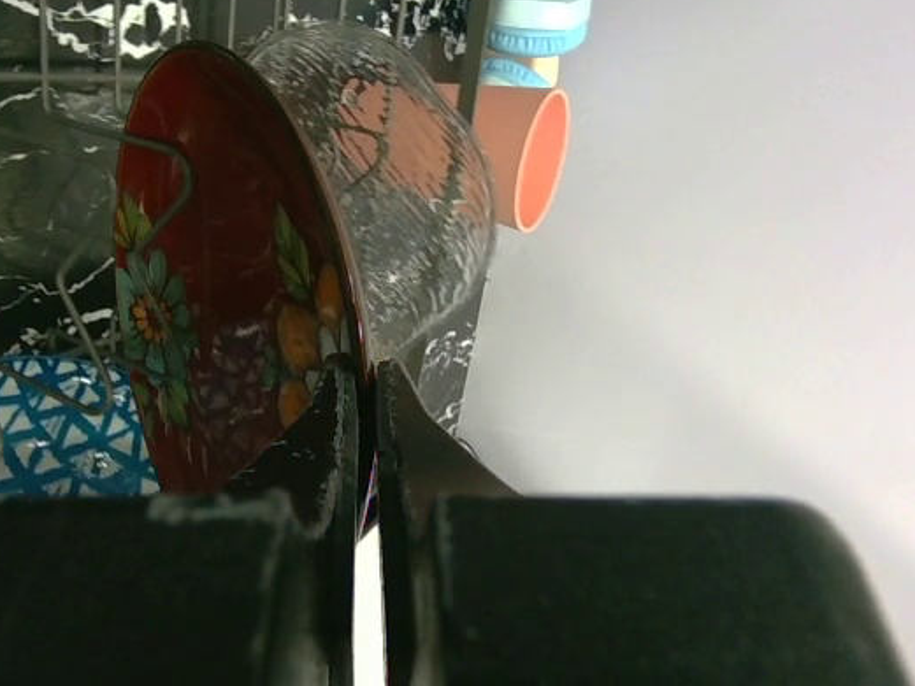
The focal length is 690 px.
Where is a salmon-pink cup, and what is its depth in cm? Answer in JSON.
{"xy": [522, 123], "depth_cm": 38.0}
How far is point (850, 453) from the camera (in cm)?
64.7
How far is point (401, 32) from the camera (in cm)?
47.9
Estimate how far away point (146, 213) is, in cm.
20.6
